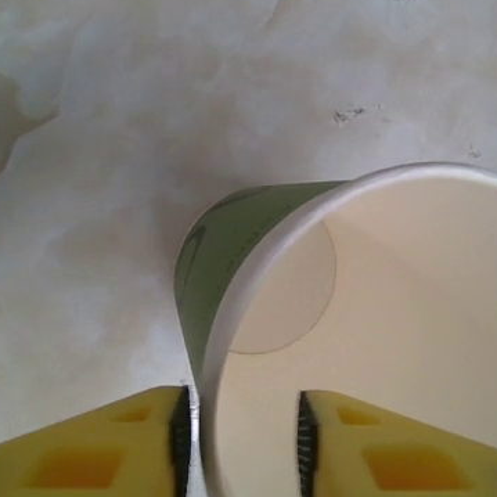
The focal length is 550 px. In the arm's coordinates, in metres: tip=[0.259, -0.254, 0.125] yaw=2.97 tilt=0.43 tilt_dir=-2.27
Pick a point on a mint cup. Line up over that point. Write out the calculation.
Mint cup: at (427, 291)
Spot straight below the gripper: (179, 289)
Gap right in the picture: about 0.062 m
Gap up in the picture: about 0.009 m
Picture right, in the arm's axes = (cos(yaw), sin(yaw)) = (cos(2.97), sin(2.97)) = (-0.985, 0.171)
Picture up, in the arm's axes = (-sin(yaw), cos(yaw)) = (-0.171, -0.985)
Move = gap right * picture right + gap up * picture up = 0.062 * (-0.985, 0.171) + 0.009 * (-0.171, -0.985) = (-0.063, 0.002) m
Target = tip + move = (0.259, -0.254) + (-0.063, 0.002) = (0.196, -0.252) m
Length of the move = sqrt((-0.063)^2 + 0.002^2) = 0.063 m
Lined up already (within 0.02 m)? 0.063 >= 0.02, so no
